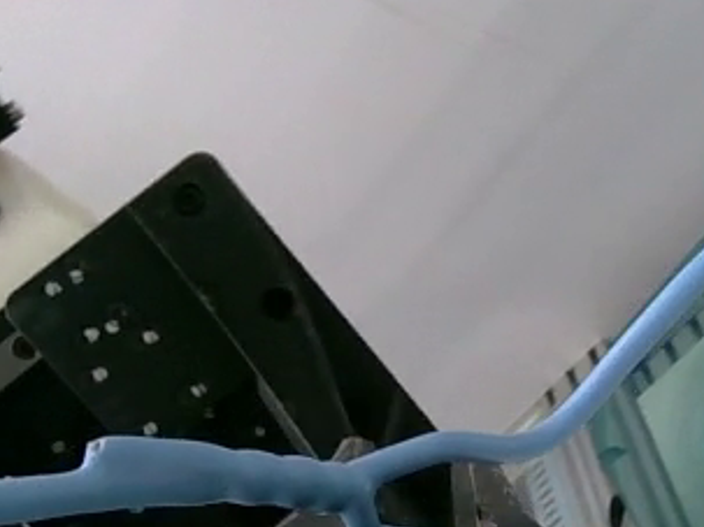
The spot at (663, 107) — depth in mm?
Around 649 mm.
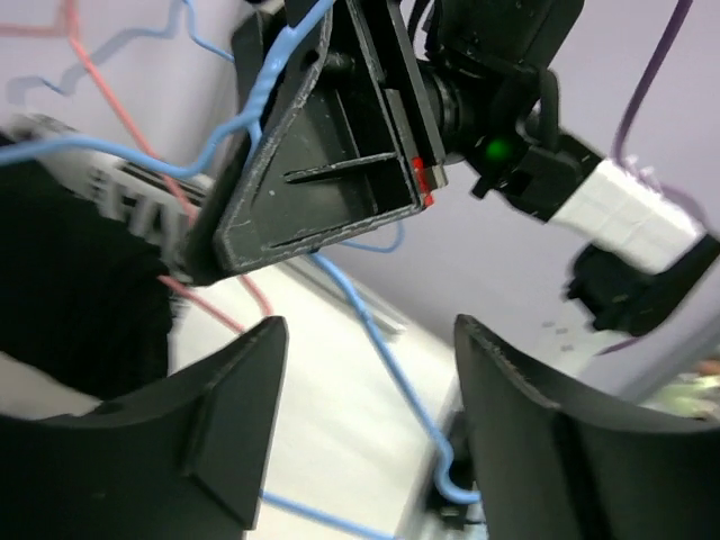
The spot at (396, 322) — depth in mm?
Around 829 mm.
